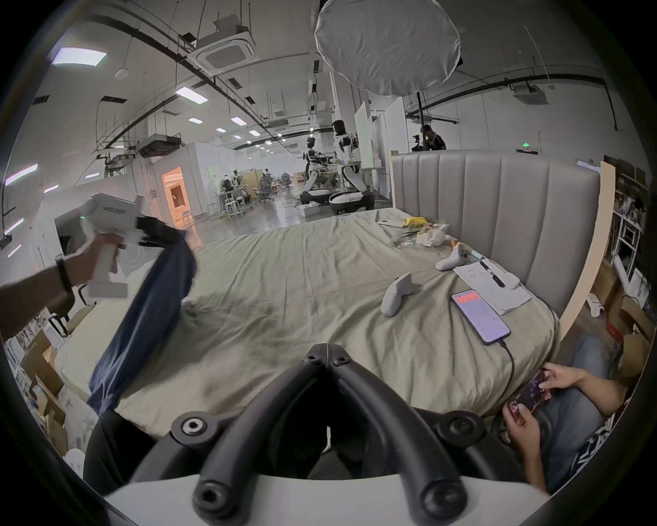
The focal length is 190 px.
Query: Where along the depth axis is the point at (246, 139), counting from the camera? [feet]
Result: 20.9
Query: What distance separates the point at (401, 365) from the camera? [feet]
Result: 0.9
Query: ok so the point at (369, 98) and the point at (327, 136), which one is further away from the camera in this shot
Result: point at (327, 136)
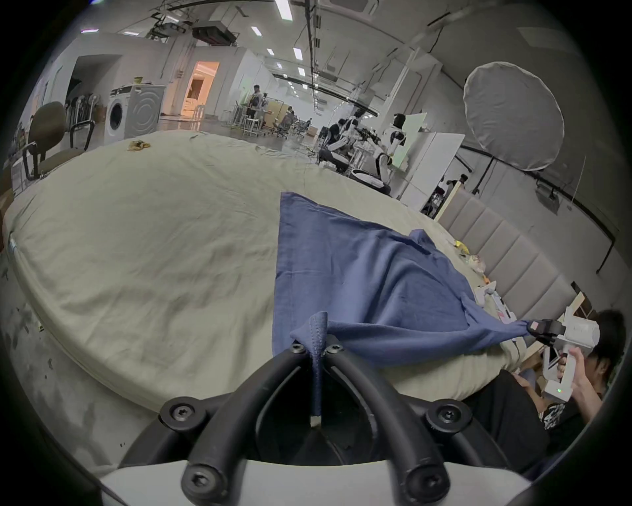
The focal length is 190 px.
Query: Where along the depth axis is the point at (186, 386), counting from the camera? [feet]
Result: 0.4
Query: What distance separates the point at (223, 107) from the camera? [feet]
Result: 15.4
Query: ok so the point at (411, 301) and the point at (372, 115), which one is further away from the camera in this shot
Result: point at (372, 115)
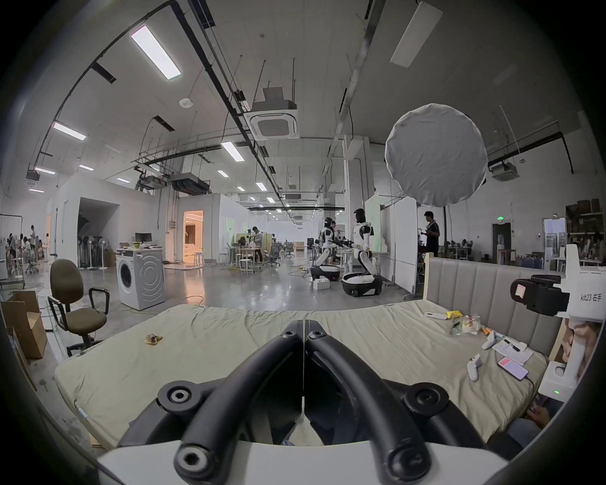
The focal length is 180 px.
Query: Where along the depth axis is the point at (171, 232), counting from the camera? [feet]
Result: 20.7
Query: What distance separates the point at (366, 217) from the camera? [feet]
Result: 15.7
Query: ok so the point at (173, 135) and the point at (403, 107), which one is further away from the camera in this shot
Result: point at (173, 135)
